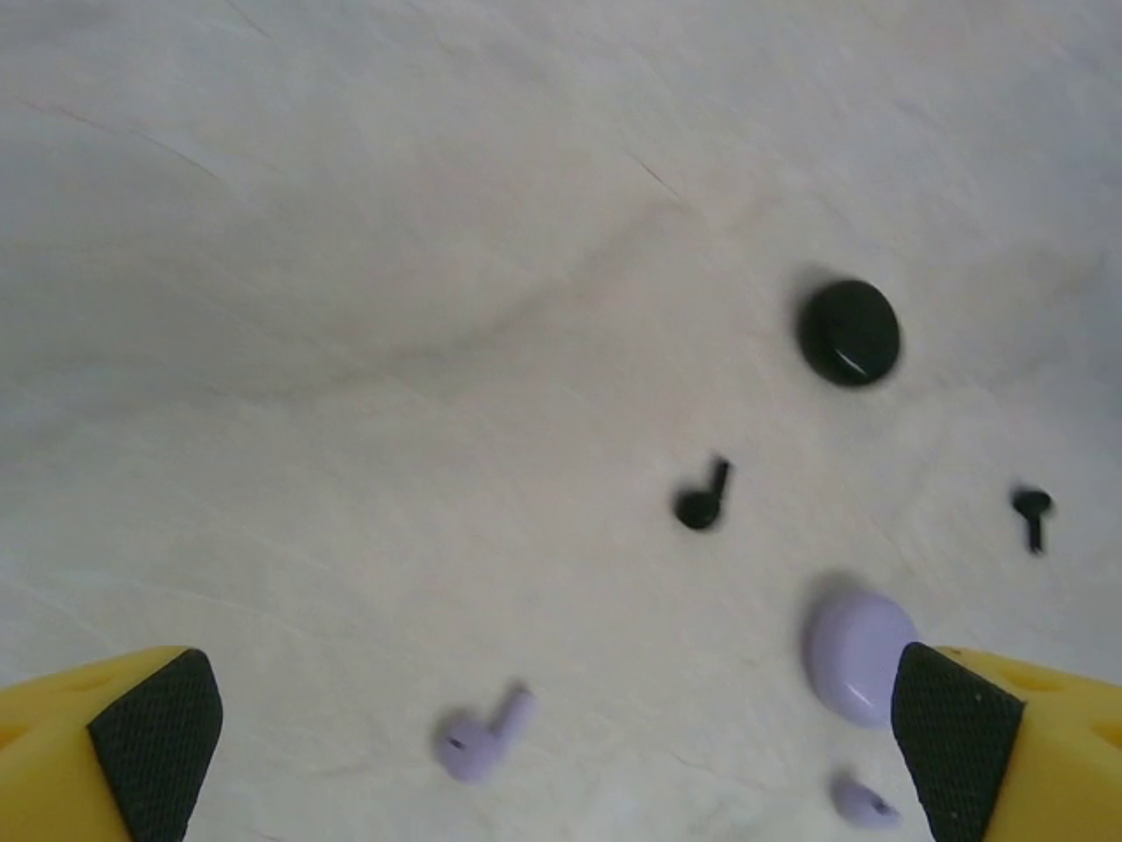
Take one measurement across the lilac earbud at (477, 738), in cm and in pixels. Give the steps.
Physical span: about 3.1 cm
Edges: (449, 774), (518, 688)
Apparent span = sqrt((518 - 449)^2 + (774 - 688)^2) = 110 px
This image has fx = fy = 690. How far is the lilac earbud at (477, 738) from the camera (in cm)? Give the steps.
Depth = focal length * physical span / apparent span = 690 * 3.1 / 110 = 19.4 cm
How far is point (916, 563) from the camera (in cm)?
30.0
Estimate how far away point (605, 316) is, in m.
0.25
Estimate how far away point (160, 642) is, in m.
0.17
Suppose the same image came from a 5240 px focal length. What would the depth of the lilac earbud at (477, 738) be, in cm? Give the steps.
Depth = focal length * physical span / apparent span = 5240 * 3.1 / 110 = 147.7 cm
